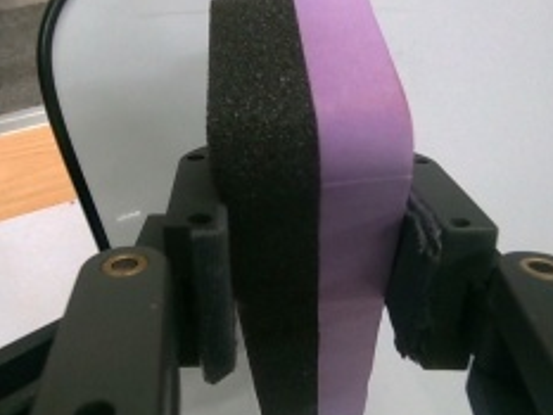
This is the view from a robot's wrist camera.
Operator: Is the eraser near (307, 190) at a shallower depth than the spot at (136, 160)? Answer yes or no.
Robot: Yes.
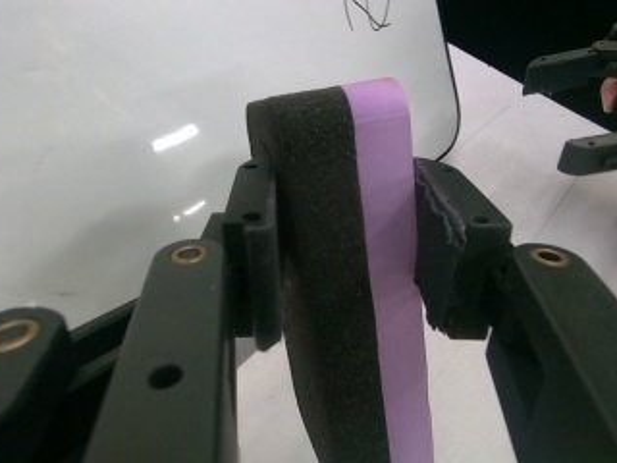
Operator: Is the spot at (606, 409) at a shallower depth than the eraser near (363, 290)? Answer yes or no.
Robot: Yes.
